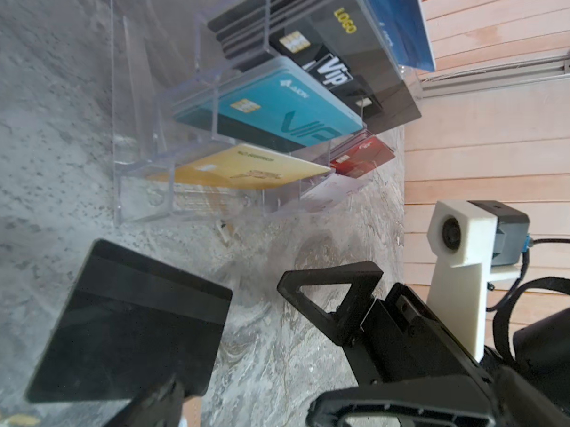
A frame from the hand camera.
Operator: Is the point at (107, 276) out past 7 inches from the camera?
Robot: No.
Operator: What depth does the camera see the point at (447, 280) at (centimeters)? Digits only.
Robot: 19.4
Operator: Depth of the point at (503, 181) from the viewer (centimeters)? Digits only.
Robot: 65.4
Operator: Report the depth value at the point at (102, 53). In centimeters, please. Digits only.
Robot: 13.8
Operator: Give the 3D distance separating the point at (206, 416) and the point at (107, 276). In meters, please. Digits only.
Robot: 0.096
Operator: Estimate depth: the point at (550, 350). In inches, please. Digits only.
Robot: 7.1
